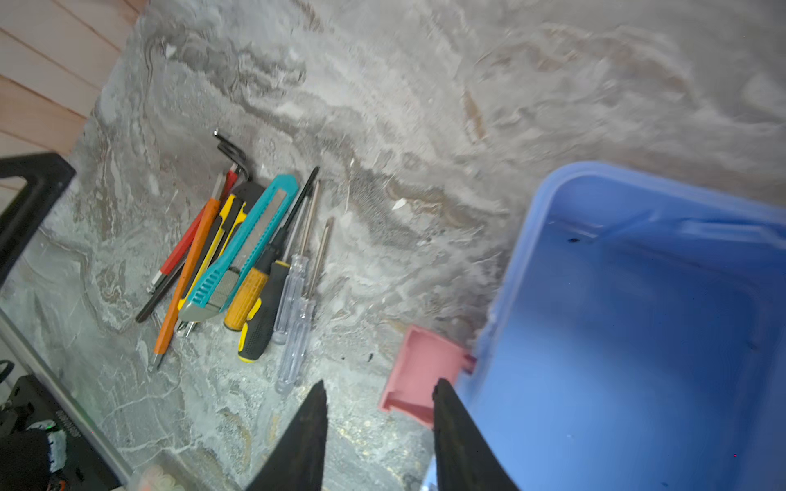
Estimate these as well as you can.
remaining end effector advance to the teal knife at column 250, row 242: 17.7 cm
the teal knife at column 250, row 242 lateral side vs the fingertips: left
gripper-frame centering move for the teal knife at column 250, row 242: 11.6 cm to the left; 3.3 cm down
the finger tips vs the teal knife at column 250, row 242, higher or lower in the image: lower
